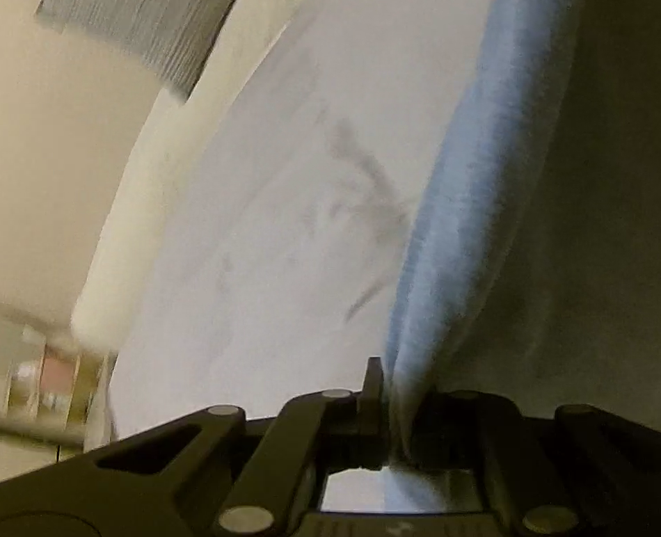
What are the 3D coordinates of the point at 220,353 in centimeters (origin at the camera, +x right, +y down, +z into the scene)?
(-15.4, 11.7, 70.2)

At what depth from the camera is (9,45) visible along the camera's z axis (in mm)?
929

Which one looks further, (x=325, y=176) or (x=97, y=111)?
(x=97, y=111)

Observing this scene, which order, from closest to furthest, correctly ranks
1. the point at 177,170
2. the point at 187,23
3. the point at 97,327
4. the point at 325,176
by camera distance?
the point at 325,176 → the point at 187,23 → the point at 177,170 → the point at 97,327

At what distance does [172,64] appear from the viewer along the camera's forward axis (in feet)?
2.915

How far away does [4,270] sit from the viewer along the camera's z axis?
1353mm

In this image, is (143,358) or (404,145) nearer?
(404,145)

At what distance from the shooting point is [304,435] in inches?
3.45

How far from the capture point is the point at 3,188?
1.175 m

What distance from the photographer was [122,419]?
1140 millimetres

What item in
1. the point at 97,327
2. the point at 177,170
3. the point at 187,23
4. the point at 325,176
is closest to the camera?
the point at 325,176

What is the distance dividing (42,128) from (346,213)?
3.035 ft

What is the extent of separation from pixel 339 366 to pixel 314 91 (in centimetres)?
38.3

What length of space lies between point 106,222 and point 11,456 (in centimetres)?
122.7

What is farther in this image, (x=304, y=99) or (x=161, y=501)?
(x=304, y=99)

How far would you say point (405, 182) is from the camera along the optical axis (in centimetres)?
53.3

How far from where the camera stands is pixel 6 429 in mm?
1746

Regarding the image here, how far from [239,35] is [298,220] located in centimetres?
43.0

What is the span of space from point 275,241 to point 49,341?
51.11 inches

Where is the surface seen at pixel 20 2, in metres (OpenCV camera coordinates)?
(-0.703, -0.562, 0.867)

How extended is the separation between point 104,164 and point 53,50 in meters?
0.319

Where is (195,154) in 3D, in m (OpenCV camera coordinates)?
(-0.274, -0.224, 0.992)

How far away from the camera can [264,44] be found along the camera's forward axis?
0.845 m
